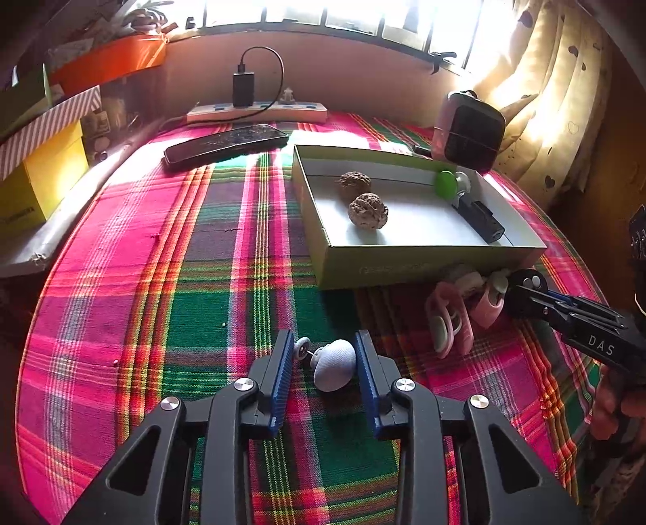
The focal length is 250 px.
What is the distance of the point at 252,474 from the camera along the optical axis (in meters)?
0.081

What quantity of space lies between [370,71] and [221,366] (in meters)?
0.647

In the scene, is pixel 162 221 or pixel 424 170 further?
pixel 424 170

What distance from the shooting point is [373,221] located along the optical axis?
6.95 inches

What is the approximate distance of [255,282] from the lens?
150mm

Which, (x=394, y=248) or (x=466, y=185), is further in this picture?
(x=466, y=185)

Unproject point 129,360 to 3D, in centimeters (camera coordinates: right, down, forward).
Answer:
(-10.8, 4.8, 10.2)

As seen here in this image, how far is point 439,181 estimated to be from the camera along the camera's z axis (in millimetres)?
256

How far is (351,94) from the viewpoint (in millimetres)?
481

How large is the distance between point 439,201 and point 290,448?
0.881ft

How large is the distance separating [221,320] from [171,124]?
17.08 inches

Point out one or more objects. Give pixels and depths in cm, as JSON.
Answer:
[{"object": "green knob", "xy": [445, 184], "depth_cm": 24.8}, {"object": "phone", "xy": [226, 143], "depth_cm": 25.9}, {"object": "small fan heater", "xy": [468, 129], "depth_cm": 27.8}, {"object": "charger", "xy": [244, 89], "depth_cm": 33.2}]

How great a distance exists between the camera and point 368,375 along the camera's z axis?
8.4 cm

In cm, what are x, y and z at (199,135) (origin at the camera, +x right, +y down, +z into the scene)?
(-19.1, -21.6, 30.9)

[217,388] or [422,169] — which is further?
[422,169]

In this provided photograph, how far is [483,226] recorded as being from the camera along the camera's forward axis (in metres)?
0.214

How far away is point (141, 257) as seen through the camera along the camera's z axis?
0.484 feet

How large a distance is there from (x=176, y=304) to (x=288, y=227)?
3.91 inches
